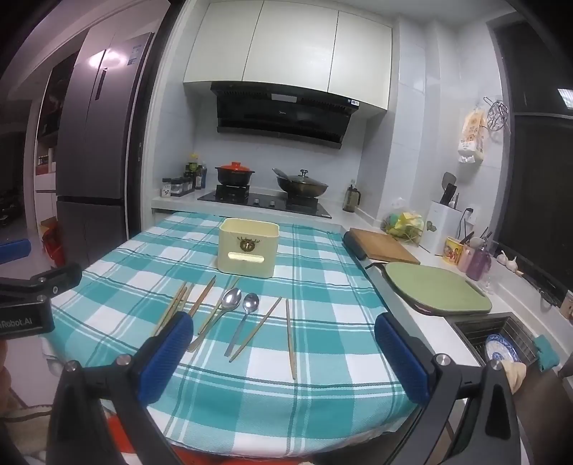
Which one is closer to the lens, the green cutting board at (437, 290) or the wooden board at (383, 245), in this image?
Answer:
the green cutting board
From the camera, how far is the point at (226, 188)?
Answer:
1.109 metres
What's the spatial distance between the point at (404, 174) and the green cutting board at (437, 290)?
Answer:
0.707 metres
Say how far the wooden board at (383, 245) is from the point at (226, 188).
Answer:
0.821 metres
